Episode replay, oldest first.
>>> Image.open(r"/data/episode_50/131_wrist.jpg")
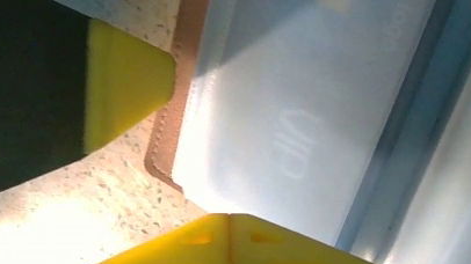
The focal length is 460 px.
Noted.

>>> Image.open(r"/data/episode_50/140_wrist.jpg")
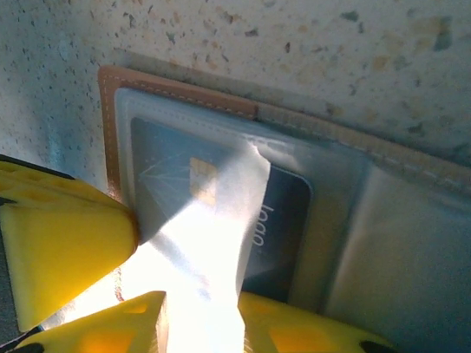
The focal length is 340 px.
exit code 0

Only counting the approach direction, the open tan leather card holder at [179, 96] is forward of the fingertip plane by 2.0 centimeters.
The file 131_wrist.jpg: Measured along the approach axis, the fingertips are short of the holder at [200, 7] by 6.8 centimeters.
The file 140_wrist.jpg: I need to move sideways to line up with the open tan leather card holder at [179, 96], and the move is 0.5 centimeters left.
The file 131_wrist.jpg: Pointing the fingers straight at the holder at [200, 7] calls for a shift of 0.9 centimeters left and 2.7 centimeters up.
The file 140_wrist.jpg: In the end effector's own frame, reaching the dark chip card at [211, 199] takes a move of 0.3 centimeters right, 3.1 centimeters up and 0.5 centimeters forward.
